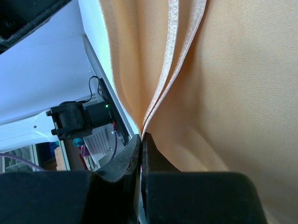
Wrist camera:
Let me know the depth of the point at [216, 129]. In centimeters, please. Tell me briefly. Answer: The depth of the point at [216, 129] is 12.2 cm.
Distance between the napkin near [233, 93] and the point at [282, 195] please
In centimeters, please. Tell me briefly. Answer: Straight-line distance, the napkin near [233, 93] to the point at [282, 195]: 5.6 cm.
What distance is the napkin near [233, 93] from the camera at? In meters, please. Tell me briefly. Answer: The napkin near [233, 93] has a depth from the camera of 0.099 m.
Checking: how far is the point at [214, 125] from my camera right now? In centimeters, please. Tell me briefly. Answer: From the lens, the point at [214, 125] is about 12.3 cm away.
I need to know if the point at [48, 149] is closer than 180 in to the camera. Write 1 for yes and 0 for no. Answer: 1
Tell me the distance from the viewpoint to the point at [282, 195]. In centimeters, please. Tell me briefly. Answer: From where the picture was taken, the point at [282, 195] is about 9.1 cm away.
